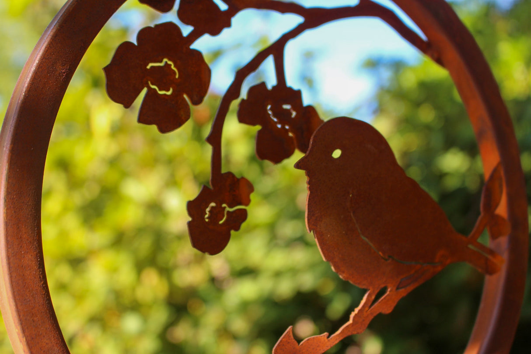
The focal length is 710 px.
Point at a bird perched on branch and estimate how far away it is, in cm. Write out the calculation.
Pixel: (382, 219)
Edges: (308, 150), (493, 273)
Apparent size = √((493 − 308)² + (273 − 150)²) = 222 px
True size ≈ 10.6 cm
Depth = focal length × true size / apparent size = 710 × 10.6 / 222 = 33.9 cm
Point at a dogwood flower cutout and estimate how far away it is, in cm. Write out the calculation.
Pixel: (158, 76)
Edges: (127, 41), (190, 117)
Apparent size = √((190 − 127)² + (117 − 41)²) = 99 px
True size ≈ 4.5 cm
Depth = focal length × true size / apparent size = 710 × 4.5 / 99 = 32.3 cm
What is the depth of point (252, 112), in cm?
37.9
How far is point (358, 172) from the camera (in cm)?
33.6
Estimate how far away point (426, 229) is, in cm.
35.8
